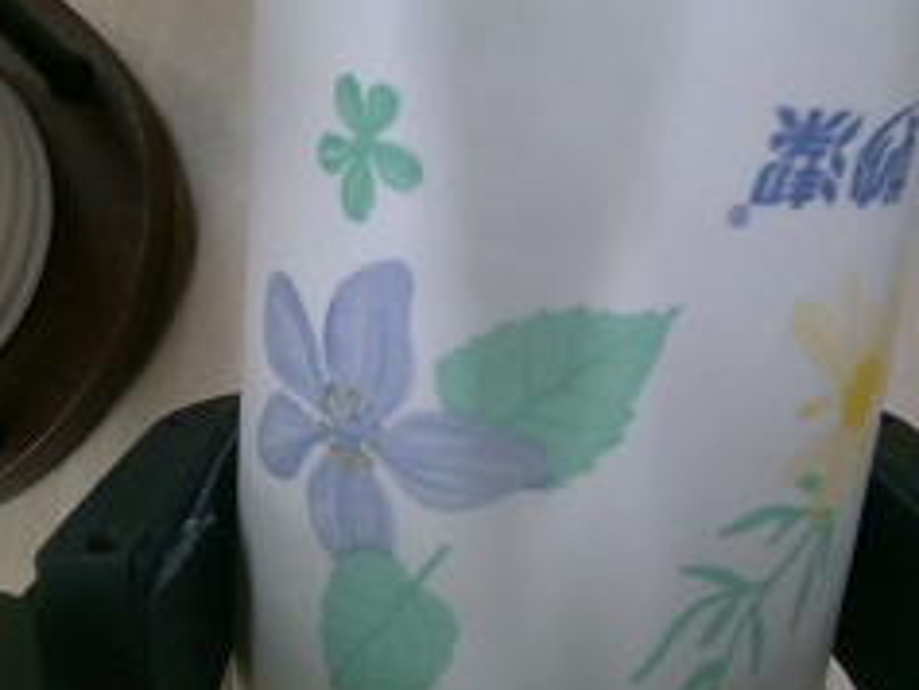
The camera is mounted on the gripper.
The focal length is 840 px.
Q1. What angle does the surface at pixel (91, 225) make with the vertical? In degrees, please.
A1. 87 deg

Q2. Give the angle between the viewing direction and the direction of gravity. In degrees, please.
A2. 13 deg

